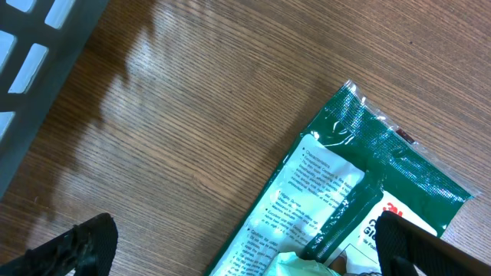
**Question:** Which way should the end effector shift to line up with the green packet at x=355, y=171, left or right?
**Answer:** Right

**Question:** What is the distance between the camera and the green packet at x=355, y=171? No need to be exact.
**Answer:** 177 millimetres

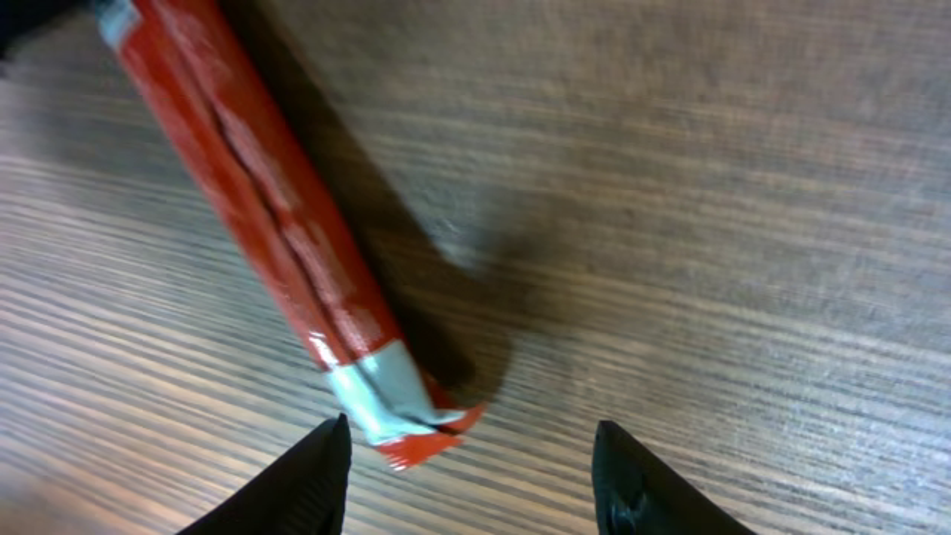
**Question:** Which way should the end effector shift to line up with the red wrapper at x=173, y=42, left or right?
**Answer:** Left

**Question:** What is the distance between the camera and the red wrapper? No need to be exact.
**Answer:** 90 millimetres

